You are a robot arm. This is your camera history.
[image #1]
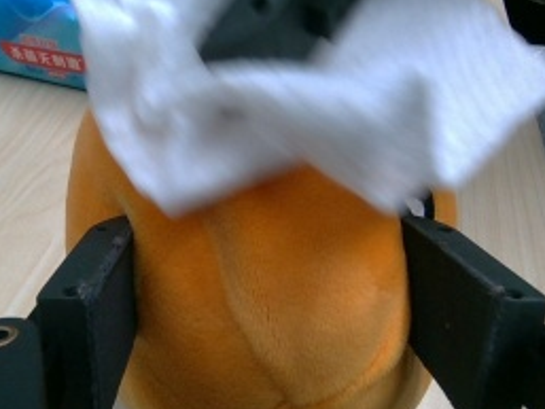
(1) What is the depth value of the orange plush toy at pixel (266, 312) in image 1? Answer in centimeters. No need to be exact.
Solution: Around 8 centimeters.
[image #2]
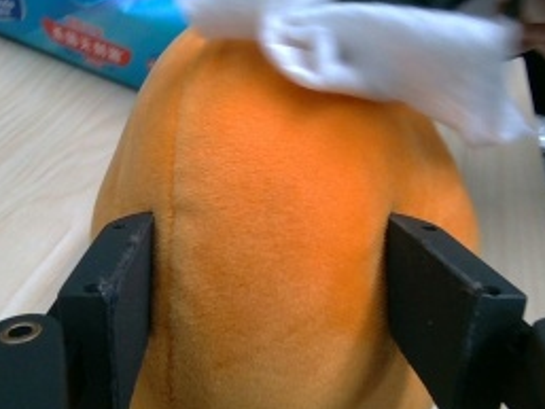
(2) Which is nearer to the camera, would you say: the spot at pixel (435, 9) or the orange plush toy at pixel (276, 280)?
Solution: That would be the orange plush toy at pixel (276, 280).
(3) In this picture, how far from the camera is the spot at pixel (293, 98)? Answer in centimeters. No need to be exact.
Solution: Close to 9 centimeters.
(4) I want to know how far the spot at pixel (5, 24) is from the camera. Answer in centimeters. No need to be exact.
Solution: The camera is 27 centimeters from the spot at pixel (5, 24).
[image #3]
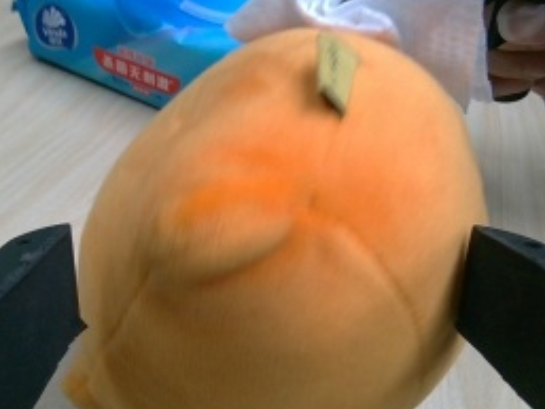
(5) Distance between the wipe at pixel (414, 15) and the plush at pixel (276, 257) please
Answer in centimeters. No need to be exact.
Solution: Roughly 9 centimeters.
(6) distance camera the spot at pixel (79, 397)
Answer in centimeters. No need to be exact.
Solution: Roughly 12 centimeters from the viewpoint.
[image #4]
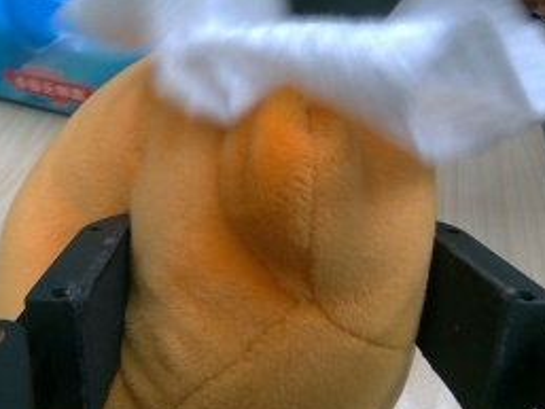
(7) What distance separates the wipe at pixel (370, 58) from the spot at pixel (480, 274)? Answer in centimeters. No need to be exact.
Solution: Somewhere around 4 centimeters.
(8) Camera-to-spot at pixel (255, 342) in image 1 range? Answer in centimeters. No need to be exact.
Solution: The spot at pixel (255, 342) in image 1 sits about 8 centimeters away.
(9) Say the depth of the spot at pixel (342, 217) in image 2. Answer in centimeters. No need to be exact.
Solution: About 9 centimeters from the camera.
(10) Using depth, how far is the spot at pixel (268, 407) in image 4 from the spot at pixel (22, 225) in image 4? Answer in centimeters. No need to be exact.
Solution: My estimate is 6 centimeters.
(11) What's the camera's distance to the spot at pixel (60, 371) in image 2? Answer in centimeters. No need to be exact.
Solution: Estimated at 5 centimeters.
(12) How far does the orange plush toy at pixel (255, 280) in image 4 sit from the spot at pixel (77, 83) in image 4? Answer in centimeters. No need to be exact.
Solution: 22 centimeters
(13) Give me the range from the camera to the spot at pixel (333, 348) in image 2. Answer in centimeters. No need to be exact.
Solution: About 8 centimeters from the camera.
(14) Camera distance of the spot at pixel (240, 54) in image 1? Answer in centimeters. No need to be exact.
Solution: Close to 7 centimeters.
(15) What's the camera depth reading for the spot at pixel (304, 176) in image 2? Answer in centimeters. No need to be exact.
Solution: The spot at pixel (304, 176) in image 2 sits about 9 centimeters away.
